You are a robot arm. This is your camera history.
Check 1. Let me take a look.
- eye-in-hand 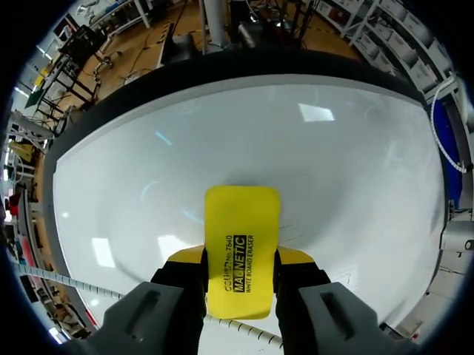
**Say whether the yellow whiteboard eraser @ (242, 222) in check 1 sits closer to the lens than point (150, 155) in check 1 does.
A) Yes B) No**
A

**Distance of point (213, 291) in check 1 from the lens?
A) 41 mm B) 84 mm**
B

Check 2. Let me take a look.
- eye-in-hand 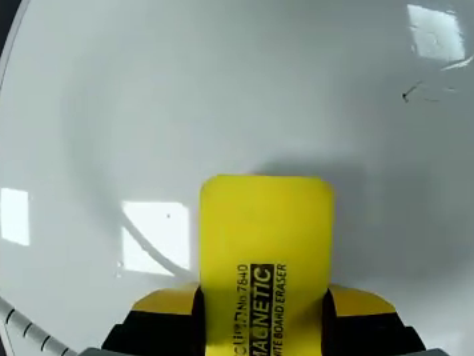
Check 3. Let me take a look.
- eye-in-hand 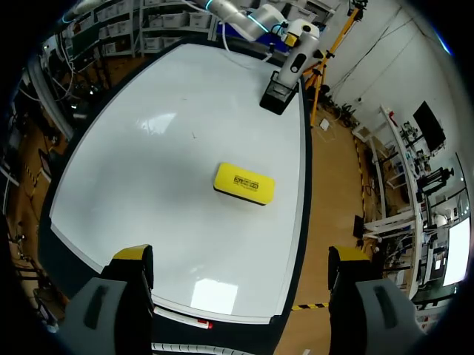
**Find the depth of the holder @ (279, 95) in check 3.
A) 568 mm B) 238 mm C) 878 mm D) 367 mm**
D

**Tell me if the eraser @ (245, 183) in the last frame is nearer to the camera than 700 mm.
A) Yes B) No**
A

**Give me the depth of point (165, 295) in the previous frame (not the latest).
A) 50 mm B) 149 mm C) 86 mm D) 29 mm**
C

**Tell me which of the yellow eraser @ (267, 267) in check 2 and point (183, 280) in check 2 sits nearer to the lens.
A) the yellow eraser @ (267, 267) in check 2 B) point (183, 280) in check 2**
A

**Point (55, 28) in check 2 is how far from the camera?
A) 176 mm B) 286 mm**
A

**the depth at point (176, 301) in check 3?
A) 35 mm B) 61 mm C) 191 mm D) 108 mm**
C

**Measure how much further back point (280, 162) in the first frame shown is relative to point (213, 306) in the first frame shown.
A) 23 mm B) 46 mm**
B

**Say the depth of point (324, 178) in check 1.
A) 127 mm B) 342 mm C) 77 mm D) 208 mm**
A

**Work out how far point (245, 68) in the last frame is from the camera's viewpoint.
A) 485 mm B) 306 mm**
A

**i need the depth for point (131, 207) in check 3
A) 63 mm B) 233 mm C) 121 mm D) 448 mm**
B

